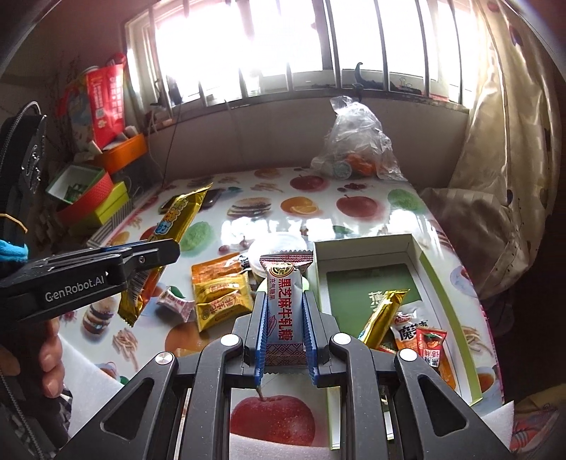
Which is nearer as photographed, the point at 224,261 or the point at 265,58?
the point at 224,261

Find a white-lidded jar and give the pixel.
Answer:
(277, 248)

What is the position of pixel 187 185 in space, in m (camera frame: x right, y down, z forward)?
(-0.297, -0.173, 0.621)

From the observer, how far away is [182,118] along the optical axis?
0.592 m

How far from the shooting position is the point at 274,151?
61.8cm

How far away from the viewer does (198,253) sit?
0.359 m

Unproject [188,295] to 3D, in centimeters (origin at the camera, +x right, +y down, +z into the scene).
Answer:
(-13.6, 8.0, 28.8)

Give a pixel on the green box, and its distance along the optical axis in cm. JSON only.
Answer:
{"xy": [421, 262], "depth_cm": 24.7}

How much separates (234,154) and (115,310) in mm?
551

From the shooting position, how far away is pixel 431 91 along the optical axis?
440 mm

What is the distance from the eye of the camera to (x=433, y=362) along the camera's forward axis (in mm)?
144

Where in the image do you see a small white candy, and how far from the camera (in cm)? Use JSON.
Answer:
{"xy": [175, 304], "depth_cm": 25.5}

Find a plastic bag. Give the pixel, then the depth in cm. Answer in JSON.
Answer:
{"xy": [357, 144], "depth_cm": 43.7}

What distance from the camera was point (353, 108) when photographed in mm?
392

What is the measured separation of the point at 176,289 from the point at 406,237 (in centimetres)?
34.9

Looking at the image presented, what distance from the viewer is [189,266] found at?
1.100 feet

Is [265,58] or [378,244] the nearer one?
[378,244]

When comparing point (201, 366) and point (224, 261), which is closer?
point (201, 366)

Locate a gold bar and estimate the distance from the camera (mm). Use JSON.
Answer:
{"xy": [382, 313], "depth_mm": 200}

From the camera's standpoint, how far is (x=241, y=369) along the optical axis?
6.7 cm

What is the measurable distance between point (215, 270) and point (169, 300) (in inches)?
3.29

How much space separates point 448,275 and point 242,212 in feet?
1.293
